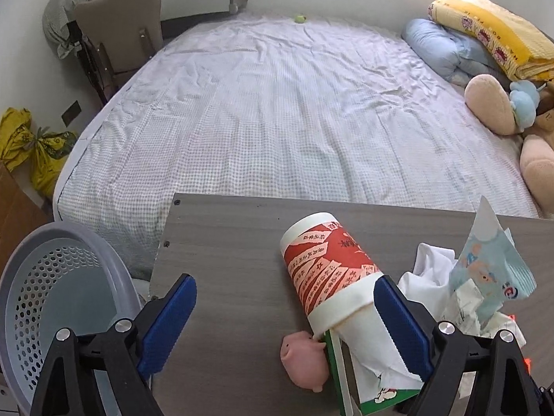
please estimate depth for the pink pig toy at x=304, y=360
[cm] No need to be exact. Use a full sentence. The camera sees the pink pig toy at x=304, y=360 at a depth of 15 centimetres.
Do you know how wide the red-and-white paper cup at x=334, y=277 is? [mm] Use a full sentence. Side to side, the width of the red-and-white paper cup at x=334, y=277 is about 55 millimetres.
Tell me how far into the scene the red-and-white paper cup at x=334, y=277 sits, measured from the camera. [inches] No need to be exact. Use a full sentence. The red-and-white paper cup at x=334, y=277 is at a depth of 6 inches.
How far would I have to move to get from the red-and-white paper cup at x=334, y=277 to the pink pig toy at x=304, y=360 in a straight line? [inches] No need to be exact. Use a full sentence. A string stretched from the red-and-white paper cup at x=334, y=277 to the pink pig toy at x=304, y=360 would measure 3 inches.
